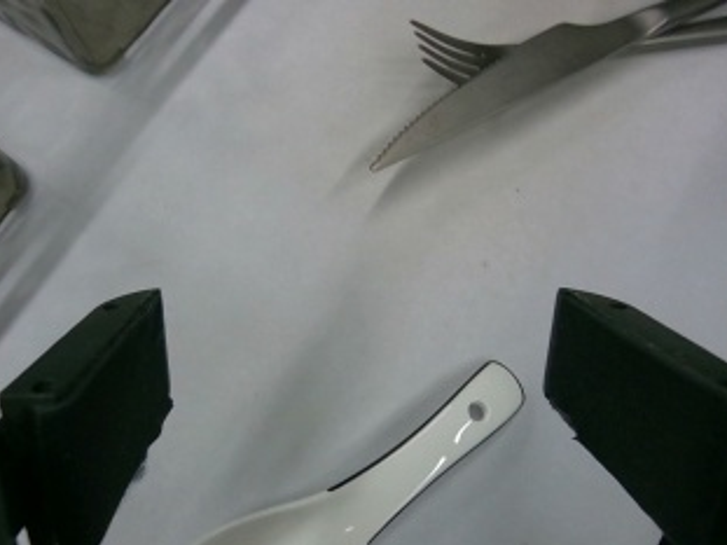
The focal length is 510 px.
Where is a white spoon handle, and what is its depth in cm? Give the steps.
Location: (377, 492)
Edge pixels: (345, 519), (516, 381)
Apparent span = sqrt((516 - 345)**2 + (519 - 381)**2) = 220 px
True span ~ 7.0 cm
Depth = focal length * true span / apparent span = 510 * 7.0 / 220 = 16.2 cm
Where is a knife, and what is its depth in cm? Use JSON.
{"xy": [571, 45], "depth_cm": 18.2}
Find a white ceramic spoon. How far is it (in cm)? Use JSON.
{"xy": [319, 529], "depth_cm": 15.2}
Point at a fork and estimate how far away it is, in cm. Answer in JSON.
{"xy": [457, 57], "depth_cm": 19.5}
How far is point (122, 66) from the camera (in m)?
0.20
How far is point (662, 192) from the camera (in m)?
0.18
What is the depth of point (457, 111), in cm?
17.3
